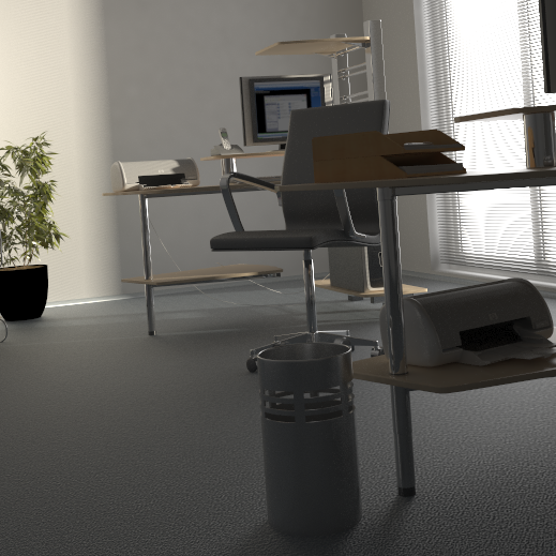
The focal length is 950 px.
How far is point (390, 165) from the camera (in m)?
2.342
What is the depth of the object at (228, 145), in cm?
512.9
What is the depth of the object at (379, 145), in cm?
237.2
